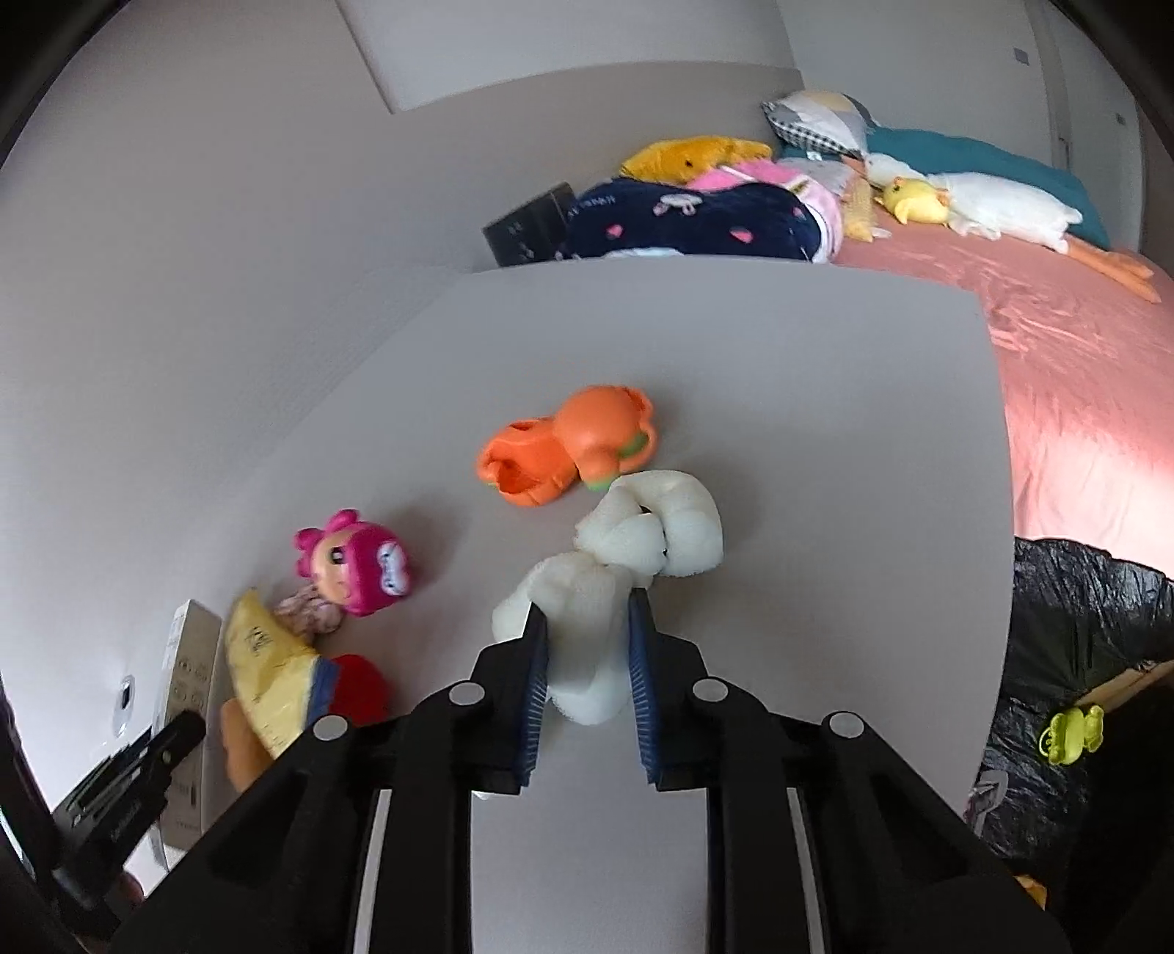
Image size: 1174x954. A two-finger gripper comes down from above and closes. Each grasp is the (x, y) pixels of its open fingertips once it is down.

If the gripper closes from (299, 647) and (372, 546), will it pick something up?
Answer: No

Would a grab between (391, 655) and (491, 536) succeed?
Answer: No

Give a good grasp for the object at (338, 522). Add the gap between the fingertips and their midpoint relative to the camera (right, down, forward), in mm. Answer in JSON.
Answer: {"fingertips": [[340, 638], [421, 528]], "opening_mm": 62, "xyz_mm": [-92, 38, 177]}

